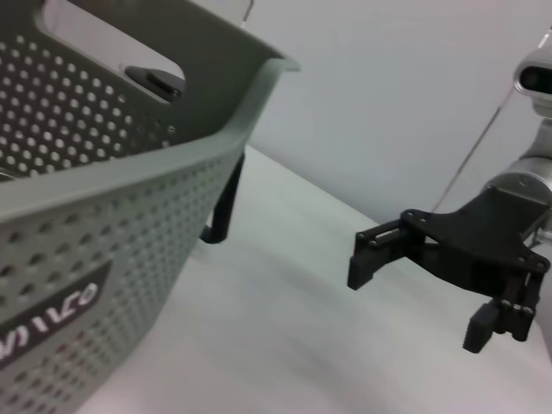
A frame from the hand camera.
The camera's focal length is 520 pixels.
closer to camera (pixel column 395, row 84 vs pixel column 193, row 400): pixel column 193, row 400
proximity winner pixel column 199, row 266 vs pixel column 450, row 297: pixel column 199, row 266
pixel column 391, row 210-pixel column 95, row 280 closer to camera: pixel column 95, row 280
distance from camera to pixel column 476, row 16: 70 cm
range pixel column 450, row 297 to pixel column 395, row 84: 31 cm
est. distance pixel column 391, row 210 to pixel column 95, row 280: 66 cm
